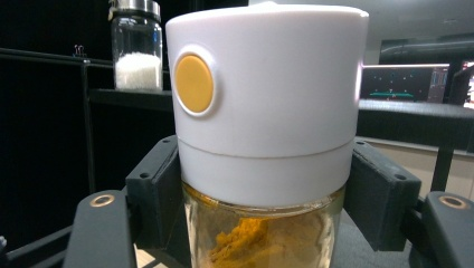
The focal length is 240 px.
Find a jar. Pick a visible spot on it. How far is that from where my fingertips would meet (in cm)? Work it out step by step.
Where the fingertips would meet: pixel (255, 148), depth ≈ 11.2 cm
Jar: pixel (136, 47), depth ≈ 24.6 cm
Ahead = object depth − fingertip depth = 24.6 − 11.2 = 13.4 cm
Right of the fingertips ≈ -11.0 cm
Down from the fingertips ≈ -9.5 cm
Straight-line distance = √(ahead² + right² + down²) = √(13.4² + (-11.0)² + (-9.5)²) = 19.8 cm
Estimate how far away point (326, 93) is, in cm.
6.1
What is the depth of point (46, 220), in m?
0.99
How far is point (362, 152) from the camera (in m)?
0.09
